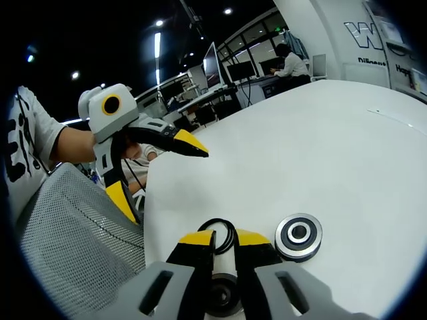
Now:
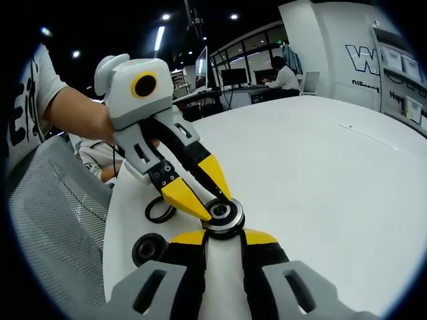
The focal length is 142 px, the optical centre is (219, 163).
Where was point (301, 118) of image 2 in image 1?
[329, 106]
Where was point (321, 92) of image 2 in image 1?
[331, 74]
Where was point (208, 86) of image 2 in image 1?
[223, 83]
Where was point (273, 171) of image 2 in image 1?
[328, 171]
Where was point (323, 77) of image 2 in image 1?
[329, 59]
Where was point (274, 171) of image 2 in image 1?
[329, 171]
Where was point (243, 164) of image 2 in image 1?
[294, 167]
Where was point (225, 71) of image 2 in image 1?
[231, 66]
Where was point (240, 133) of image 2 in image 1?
[275, 130]
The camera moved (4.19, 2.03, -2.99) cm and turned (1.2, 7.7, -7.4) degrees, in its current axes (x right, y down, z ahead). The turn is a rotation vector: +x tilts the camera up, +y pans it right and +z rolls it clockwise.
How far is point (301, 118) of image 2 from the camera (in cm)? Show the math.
In image 1: (329, 106)
Lens distortion: too large to triangulate
Estimated depth ≈ 37.0 cm
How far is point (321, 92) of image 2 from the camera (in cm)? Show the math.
In image 1: (331, 74)
Lens distortion: too large to triangulate
Estimated depth ≈ 146.8 cm
